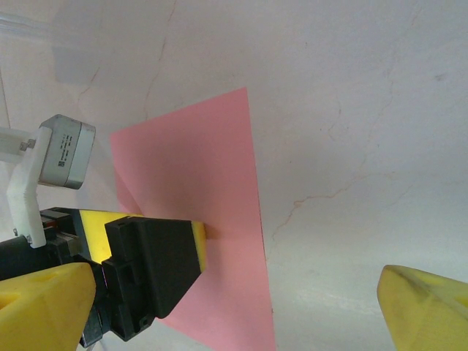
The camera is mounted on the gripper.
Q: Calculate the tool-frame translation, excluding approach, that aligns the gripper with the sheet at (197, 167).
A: left: 1.1 in; down: 0.8 in
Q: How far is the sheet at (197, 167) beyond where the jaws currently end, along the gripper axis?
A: 5.1 in
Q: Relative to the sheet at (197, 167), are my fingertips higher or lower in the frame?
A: lower
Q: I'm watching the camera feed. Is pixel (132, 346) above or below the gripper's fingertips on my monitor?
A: below
